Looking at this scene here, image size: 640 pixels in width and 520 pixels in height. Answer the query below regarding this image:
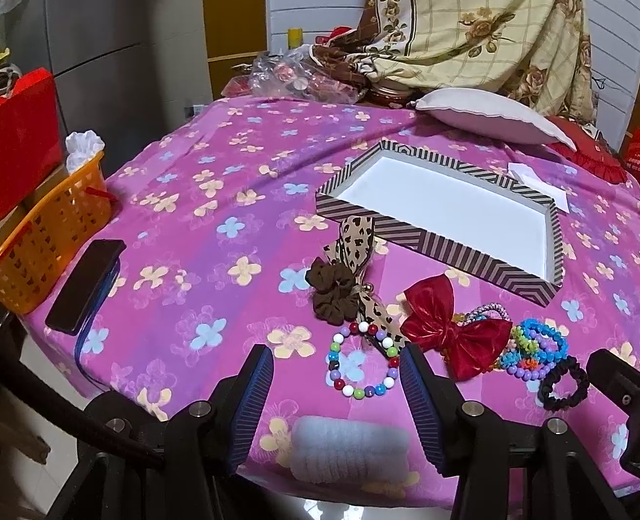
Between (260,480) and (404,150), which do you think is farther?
(404,150)

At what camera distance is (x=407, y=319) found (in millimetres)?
277

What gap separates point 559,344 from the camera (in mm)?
240

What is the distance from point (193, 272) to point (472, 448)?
0.34 metres

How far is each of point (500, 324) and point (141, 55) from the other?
5.175ft

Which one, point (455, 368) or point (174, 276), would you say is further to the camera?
point (174, 276)

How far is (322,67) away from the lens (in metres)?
0.89

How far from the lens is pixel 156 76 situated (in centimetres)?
131.1

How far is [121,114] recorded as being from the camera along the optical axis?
3.278ft

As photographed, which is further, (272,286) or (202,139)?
(202,139)

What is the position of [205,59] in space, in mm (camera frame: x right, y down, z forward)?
(-602, -1037, 1220)

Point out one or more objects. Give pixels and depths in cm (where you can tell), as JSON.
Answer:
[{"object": "multicolor bead bracelet", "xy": [361, 360]}, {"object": "floor tiles", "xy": [336, 517]}, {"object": "pink flowered tablecloth", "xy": [219, 219], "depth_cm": 40.6}, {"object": "grey fluffy hair tie", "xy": [351, 449]}]

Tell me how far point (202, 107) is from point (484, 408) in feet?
5.86

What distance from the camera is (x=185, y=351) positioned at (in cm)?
26.4

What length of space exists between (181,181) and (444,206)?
0.46 meters

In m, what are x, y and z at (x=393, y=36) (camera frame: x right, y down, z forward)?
(0.264, -0.863, 0.892)

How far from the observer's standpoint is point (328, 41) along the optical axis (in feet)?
3.20

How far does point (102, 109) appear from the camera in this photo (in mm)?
882
